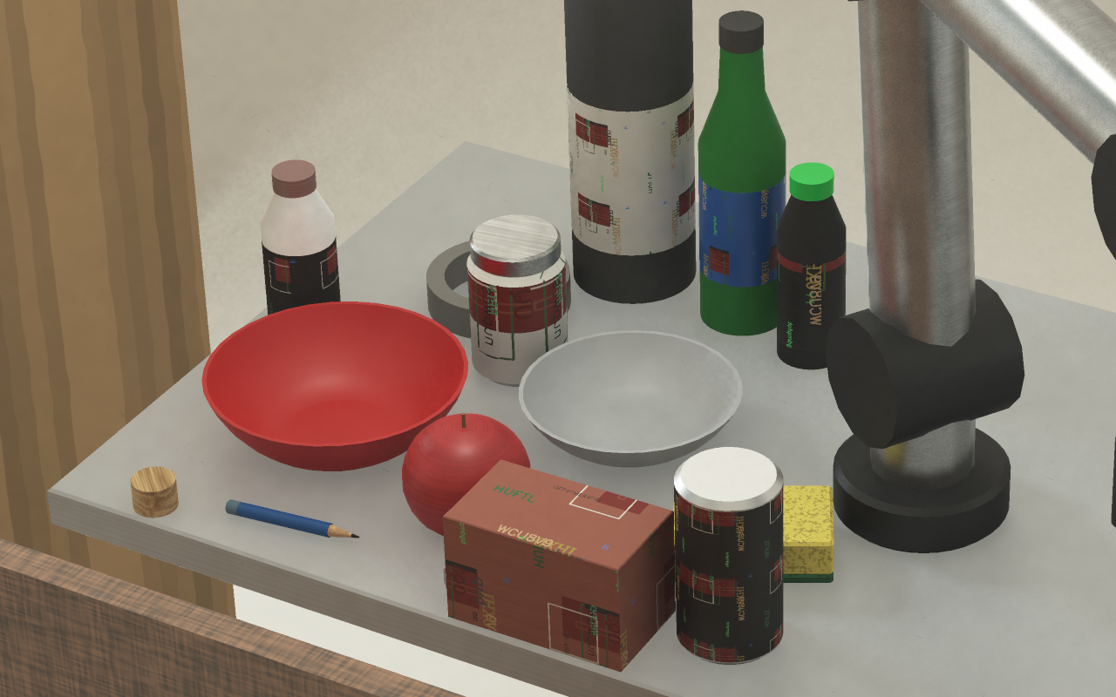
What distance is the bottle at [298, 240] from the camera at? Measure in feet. About 8.5 feet.
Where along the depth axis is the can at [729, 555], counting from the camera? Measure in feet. 7.5 feet, roughly.
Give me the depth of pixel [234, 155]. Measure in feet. About 14.1 feet from the camera.
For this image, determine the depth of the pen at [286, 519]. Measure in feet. Its depth is about 8.0 feet.
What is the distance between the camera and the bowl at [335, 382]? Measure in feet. 8.5 feet or so.
